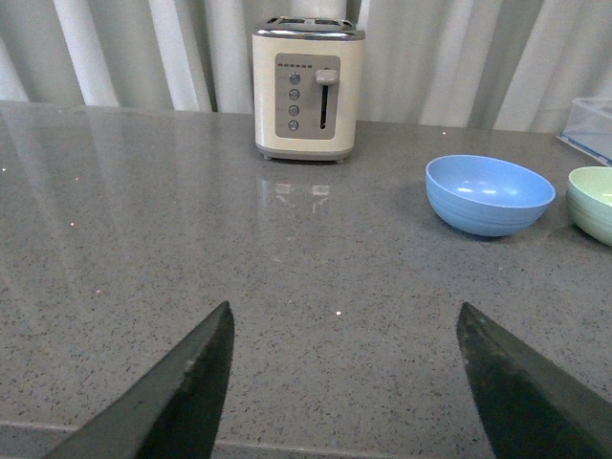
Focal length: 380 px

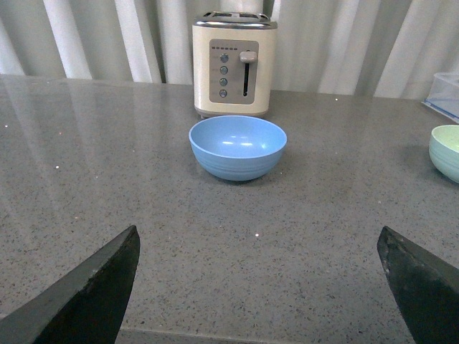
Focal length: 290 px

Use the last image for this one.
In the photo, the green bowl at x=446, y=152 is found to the right of the gripper.
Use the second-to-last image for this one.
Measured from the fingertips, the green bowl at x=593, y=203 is 406 mm away.
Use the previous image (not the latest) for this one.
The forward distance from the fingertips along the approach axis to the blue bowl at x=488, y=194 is 356 mm.
